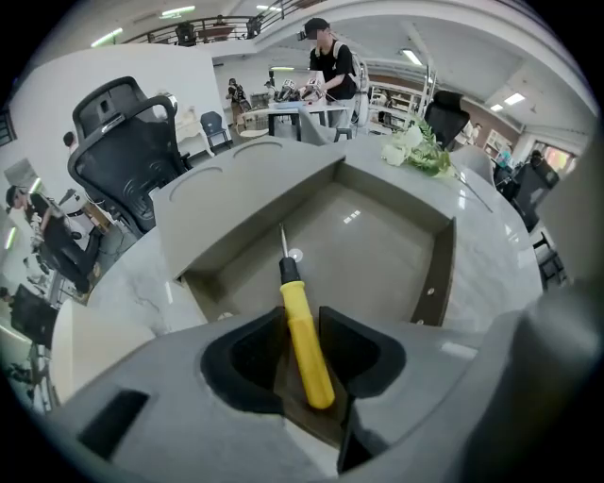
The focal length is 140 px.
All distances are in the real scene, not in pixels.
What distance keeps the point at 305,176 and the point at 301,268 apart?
0.095 m

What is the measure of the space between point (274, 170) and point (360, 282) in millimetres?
152

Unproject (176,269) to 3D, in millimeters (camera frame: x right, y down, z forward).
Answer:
(-96, 24, 86)

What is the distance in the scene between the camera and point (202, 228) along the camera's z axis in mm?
109

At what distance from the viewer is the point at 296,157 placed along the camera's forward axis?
0.580ft

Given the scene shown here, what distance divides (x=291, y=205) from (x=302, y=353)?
13.7cm

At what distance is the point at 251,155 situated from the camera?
0.193 meters

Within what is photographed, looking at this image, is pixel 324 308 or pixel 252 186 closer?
pixel 324 308

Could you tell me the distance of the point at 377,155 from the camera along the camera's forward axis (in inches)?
11.71

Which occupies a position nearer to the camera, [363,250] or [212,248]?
[212,248]

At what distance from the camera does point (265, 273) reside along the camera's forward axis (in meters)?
0.128

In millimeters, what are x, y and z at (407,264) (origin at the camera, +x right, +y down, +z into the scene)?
(109, 27, 126)

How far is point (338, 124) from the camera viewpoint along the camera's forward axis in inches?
46.15

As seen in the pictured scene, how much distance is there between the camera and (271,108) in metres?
0.940

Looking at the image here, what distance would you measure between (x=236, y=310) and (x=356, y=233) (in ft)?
0.465

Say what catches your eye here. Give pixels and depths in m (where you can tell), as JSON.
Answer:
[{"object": "cardboard box", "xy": [438, 273]}, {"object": "screwdriver", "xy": [304, 339], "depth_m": 0.086}]

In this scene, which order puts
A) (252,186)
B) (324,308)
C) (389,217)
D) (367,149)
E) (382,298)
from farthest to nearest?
(367,149) > (389,217) > (252,186) > (382,298) > (324,308)

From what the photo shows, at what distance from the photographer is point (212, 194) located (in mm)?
137
